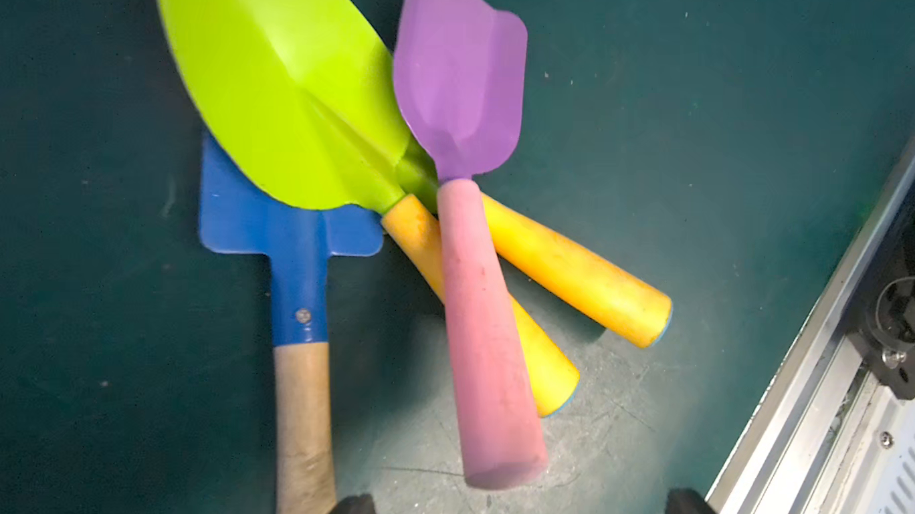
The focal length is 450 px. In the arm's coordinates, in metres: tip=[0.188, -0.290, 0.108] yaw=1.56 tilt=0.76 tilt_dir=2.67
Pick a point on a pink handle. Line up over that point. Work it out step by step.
Pink handle: at (501, 434)
Where the gripper would land: (484, 458)
Offset right in the image ≈ 0.004 m
Offset up in the image ≈ 0.005 m
Image right, in the arm's axes = (cos(yaw), sin(yaw)) = (cos(1.56), sin(1.56)) = (0.011, 1.000)
Image up, in the arm's axes = (-sin(yaw), cos(yaw)) = (-1.000, 0.011)
Move = offset right × image right + offset up × image up = 0.004 × (0.011, 1.000) + 0.005 × (-1.000, 0.011) = (-0.005, 0.004) m
Target = tip + move = (0.188, -0.290) + (-0.005, 0.004) = (0.183, -0.286) m
Length of the move = √((-0.005)² + 0.004²) = 0.006 m
Lined up already (within 0.02 m)? 0.006 < 0.02, so yes
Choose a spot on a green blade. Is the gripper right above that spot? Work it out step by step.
Green blade: at (283, 58)
Where the gripper would land: (484, 458)
Offset right in the image ≈ -0.062 m
Offset up in the image ≈ 0.117 m
Image right, in the arm's axes = (cos(yaw), sin(yaw)) = (cos(1.56), sin(1.56)) = (0.011, 1.000)
Image up, in the arm's axes = (-sin(yaw), cos(yaw)) = (-1.000, 0.011)
Move = offset right × image right + offset up × image up = -0.062 × (0.011, 1.000) + 0.117 × (-1.000, 0.011) = (-0.118, -0.061) m
Target = tip + move = (0.188, -0.290) + (-0.118, -0.061) = (0.070, -0.351) m
Length of the move = √((-0.118)² + (-0.061)²) = 0.133 m
Lined up (within 0.02 m)? 0.133 ≥ 0.02, so no
